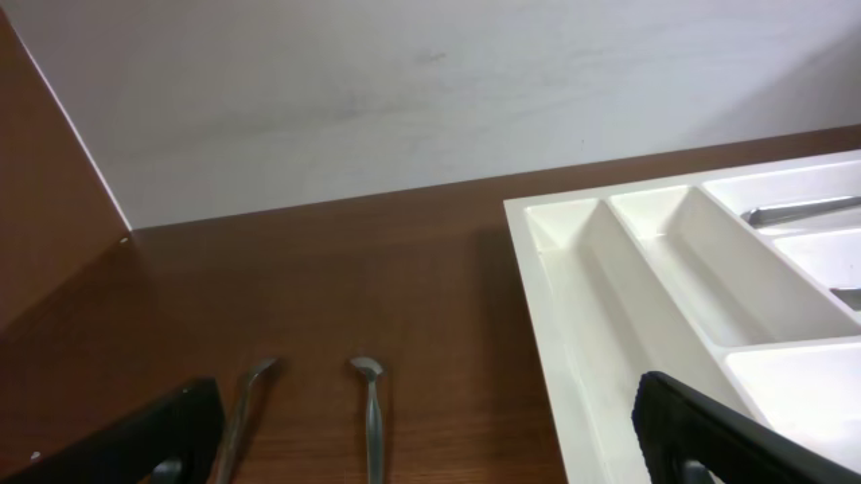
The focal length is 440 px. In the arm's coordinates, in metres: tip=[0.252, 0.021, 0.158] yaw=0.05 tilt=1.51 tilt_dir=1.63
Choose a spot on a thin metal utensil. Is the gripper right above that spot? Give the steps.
Thin metal utensil: pixel (258, 367)
Spot straight below the gripper: below the image
Gap right in the image ~ -0.169 m
Gap up in the image ~ 0.190 m
Image right, in the arm's axes = (cos(yaw), sin(yaw)) = (cos(0.05), sin(0.05)) = (0.999, 0.050)
Image up, in the arm's axes = (-sin(yaw), cos(yaw)) = (-0.050, 0.999)
Move = gap right * image right + gap up * image up = -0.169 * (0.999, 0.050) + 0.190 * (-0.050, 0.999) = (-0.178, 0.181) m
Goal = tip + move = (0.252, 0.021) + (-0.178, 0.181) = (0.074, 0.202) m
Length of the move = sqrt((-0.178)**2 + 0.181**2) = 0.254 m
Lined up (within 0.02 m)? 0.254 >= 0.02, so no
